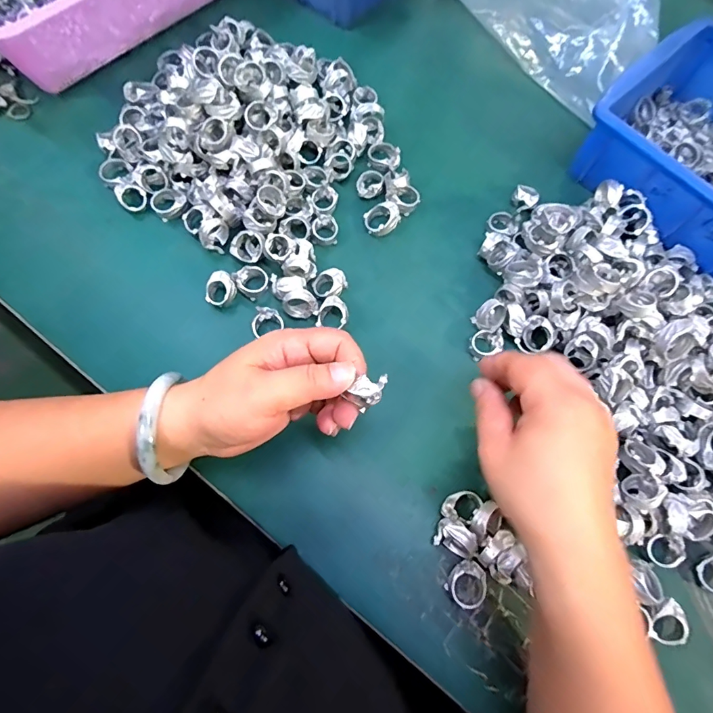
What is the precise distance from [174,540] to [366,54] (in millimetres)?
491

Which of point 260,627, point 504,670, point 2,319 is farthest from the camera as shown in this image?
point 2,319

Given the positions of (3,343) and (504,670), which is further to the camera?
(3,343)

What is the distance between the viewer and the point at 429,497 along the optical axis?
1.056 ft

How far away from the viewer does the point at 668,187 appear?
0.36m

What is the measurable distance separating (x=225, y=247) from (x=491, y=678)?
0.38 meters

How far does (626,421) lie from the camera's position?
12.25 inches

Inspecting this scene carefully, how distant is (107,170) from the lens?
0.39 m

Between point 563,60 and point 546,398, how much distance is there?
37.5 cm

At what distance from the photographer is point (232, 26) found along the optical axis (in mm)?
433

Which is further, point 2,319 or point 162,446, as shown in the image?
point 2,319

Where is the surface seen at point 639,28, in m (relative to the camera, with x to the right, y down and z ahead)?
(0.284, -0.329, 0.436)

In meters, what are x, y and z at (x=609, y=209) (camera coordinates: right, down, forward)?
(0.211, -0.123, 0.363)

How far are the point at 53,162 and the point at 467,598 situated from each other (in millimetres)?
505

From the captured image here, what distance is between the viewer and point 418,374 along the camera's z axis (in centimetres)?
35.0

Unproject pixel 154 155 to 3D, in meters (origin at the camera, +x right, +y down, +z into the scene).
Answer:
(-0.176, -0.176, 0.380)

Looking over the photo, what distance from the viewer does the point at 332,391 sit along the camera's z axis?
0.804 feet

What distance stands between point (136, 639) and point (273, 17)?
582 mm

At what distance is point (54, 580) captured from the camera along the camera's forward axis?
202mm

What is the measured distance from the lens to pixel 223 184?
0.38 m

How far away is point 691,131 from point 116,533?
0.59 meters

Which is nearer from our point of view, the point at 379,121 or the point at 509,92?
the point at 379,121

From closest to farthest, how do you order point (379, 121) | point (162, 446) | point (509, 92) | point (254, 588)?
1. point (254, 588)
2. point (162, 446)
3. point (379, 121)
4. point (509, 92)
